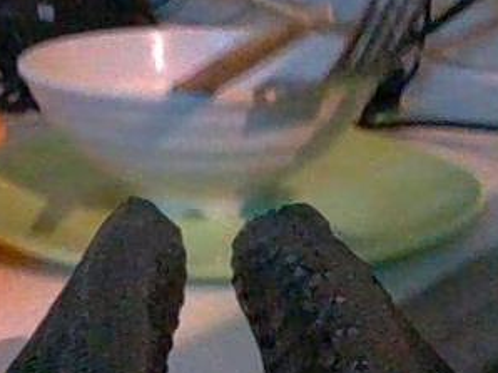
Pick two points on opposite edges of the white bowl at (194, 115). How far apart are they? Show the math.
Real span: about 12.4 cm
Edges: (45, 115), (356, 115)
Span in pixels = 356 - 45 = 311 px
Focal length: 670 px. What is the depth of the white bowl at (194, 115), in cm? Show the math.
Depth = focal length * real span / span in pixels = 670 * 12.4 / 311 = 26.7 cm
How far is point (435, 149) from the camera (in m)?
0.386
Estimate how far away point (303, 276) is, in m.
0.081
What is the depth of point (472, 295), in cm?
24.3
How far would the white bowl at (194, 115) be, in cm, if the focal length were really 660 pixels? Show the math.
Depth = focal length * real span / span in pixels = 660 * 12.4 / 311 = 26.3 cm
